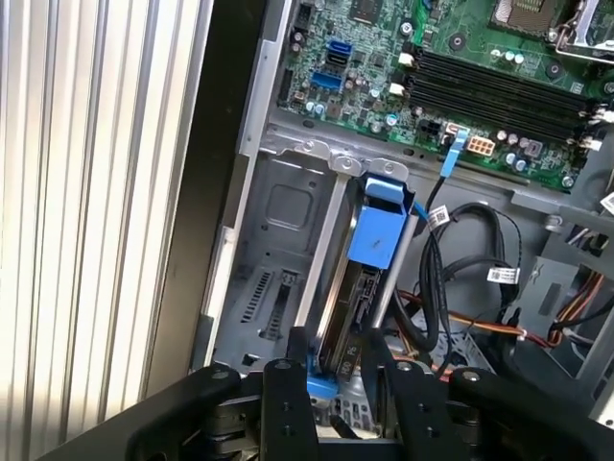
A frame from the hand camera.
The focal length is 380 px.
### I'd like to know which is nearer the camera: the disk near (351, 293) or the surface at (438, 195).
The disk near (351, 293).

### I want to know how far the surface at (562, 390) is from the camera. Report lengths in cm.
24.9 centimetres.

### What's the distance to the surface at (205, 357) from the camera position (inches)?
7.4 inches.

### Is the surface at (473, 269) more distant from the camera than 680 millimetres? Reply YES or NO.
NO.

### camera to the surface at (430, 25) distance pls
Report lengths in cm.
28.0 centimetres.

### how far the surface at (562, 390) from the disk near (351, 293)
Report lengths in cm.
17.6 centimetres.

